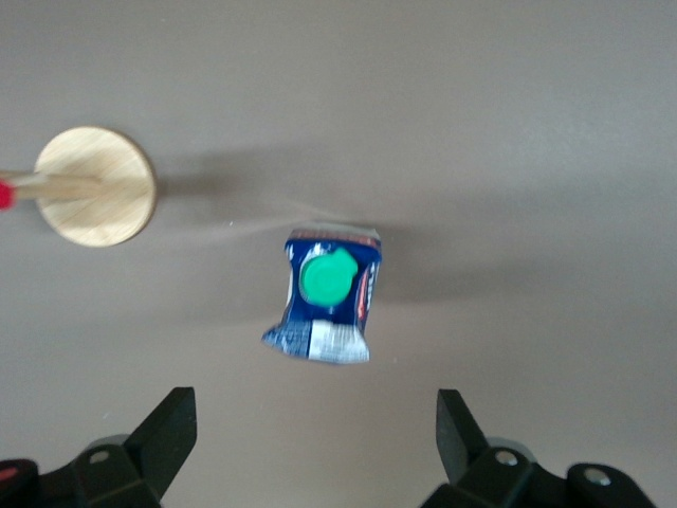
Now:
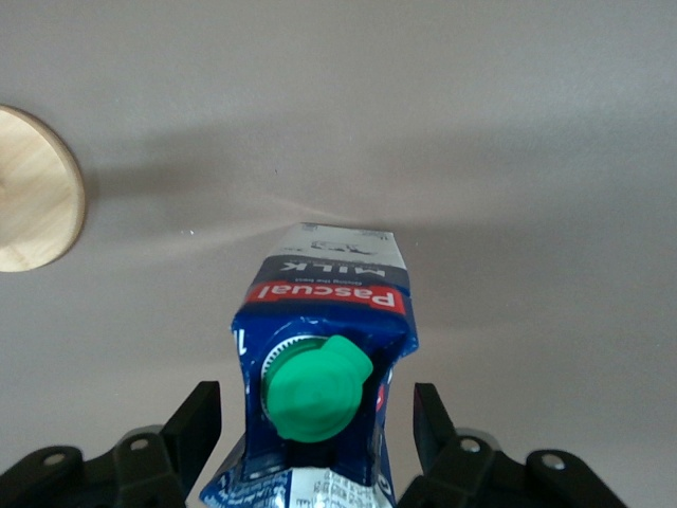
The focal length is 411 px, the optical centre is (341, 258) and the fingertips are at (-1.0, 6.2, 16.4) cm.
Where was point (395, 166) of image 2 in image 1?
[378, 183]
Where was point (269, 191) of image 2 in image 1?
[289, 196]
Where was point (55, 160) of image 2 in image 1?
[140, 167]
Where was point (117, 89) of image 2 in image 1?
[188, 121]
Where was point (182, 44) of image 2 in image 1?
[236, 94]
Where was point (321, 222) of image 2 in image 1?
[324, 220]
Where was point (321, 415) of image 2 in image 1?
[330, 289]
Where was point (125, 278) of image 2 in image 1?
[178, 255]
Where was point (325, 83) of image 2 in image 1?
[332, 124]
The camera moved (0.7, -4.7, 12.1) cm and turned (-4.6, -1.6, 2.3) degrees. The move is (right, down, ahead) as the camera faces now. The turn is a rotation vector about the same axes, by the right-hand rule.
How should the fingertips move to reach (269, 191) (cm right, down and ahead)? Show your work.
Same point in image 1: (289, 196)
Lens distortion: small
Corrected for the turn = (289, 196) rotated by (4.6, 1.6, -2.3) degrees = (297, 164)
Parallax in x = 297 - 269 = 28 px
Pixels from centre = 297 - 341 = -44 px
Depth = (focal length × move right - pixels from centre × move ahead) / parallax = (411 × 0.7 - (-44) × 12.1) / 28 = (287.7 - (-532.4)) / 28 = 820.1 / 28 = 29.3 cm
Right of the camera = (x - centre x) × depth / focal length = (269 - 341) × 29.3 / 411 = -5.1 cm
Down from the camera = (y - centre y) × depth / focal length = (191 - 258) × 29.3 / 411 = -4.8 cm
Offset = (right, down, depth) - fingertips = (-5.1, -4.8, 29.3) - (-1.0, 6.2, 16.4) = (-4.1, -11.0, 12.9) cm
If I closed now, would that point be between the fingertips? no
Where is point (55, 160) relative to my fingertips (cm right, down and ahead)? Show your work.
Same point in image 1: (140, 167)
Lens distortion: small
Corrected for the turn = (140, 167) rotated by (4.6, 1.6, -2.3) degrees = (146, 141)
Parallax in x = 146 - 55 = 91 px
Pixels from centre = 146 - 341 = -195 px
Depth = (focal length × move right - pixels from centre × move ahead) / parallax = (411 × 0.7 - (-195) × 12.1) / 91 = (287.7 - (-2359.5)) / 91 = 2647.2 / 91 = 29.1 cm
Right of the camera ≈ -20.5 cm
Down from the camera ≈ -7.0 cm
Offset = (right, down, depth) - fingertips = (-20.5, -7.0, 29.1) - (-1.0, 6.2, 16.4) = (-19.5, -13.2, 12.7) cm
If I closed now, would that point be between the fingertips? no
